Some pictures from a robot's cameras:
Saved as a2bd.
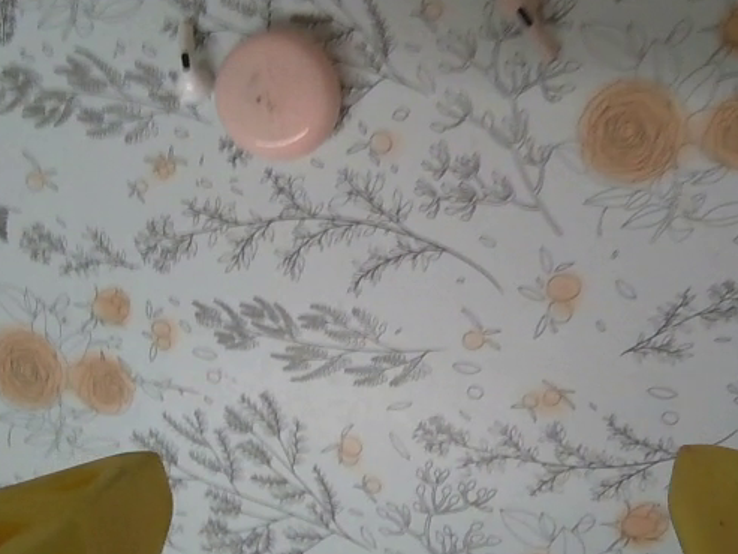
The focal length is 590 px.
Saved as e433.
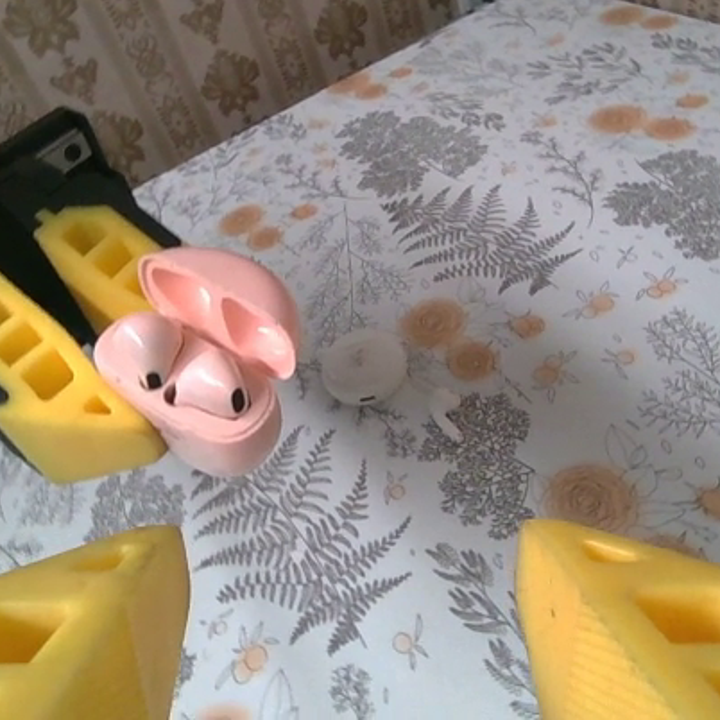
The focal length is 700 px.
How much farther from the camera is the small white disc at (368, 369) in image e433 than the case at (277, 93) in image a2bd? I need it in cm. 17.1 cm
